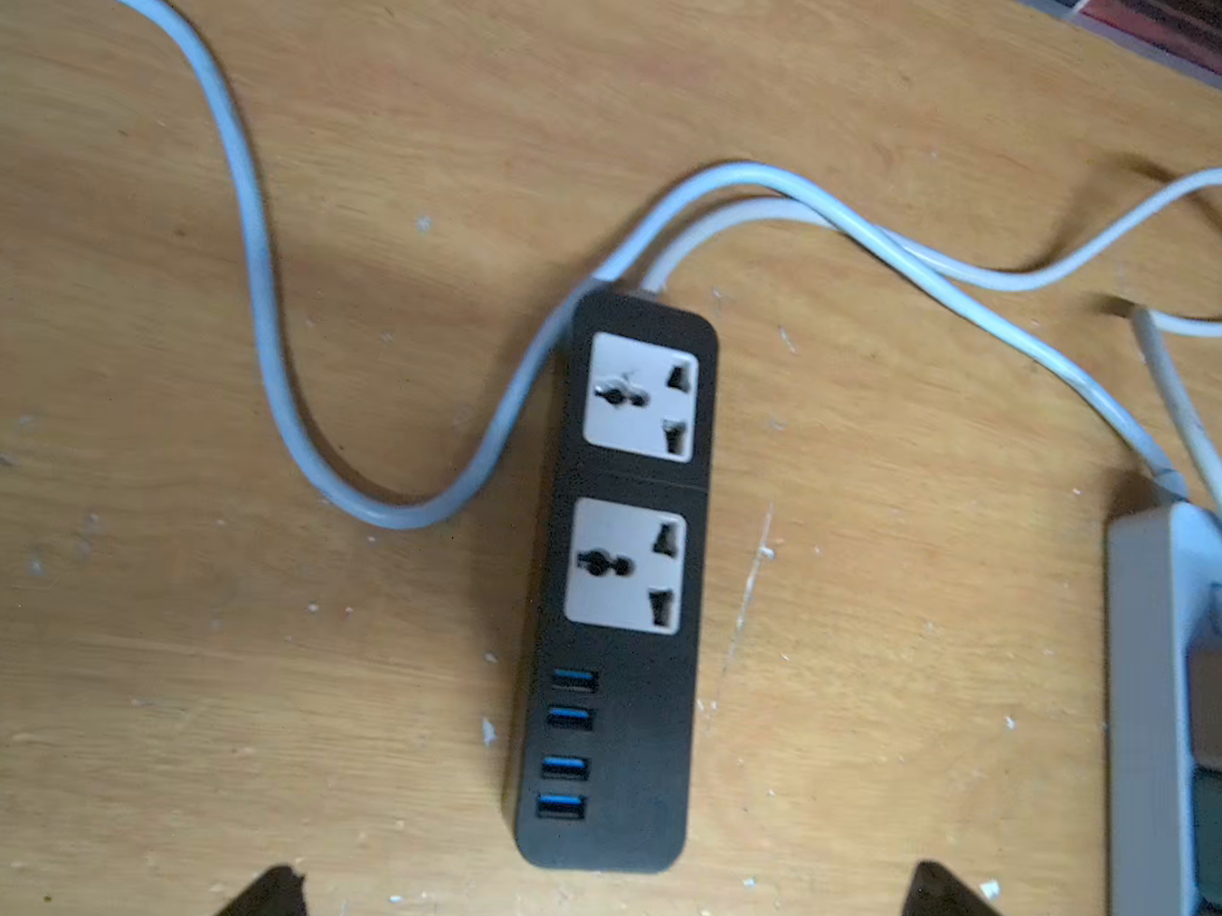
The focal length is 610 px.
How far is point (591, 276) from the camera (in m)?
0.220
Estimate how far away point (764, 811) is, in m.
0.208
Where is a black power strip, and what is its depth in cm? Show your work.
Position in the image: (609, 702)
Edge pixels: (597, 869), (636, 296)
Span in pixels = sqrt((636 - 597)^2 + (869 - 296)^2) = 574 px
Physical span: about 15.7 cm
Distance from the camera = focal length * physical span / span in pixels = 610 * 15.7 / 574 = 16.7 cm
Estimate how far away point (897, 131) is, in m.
0.270
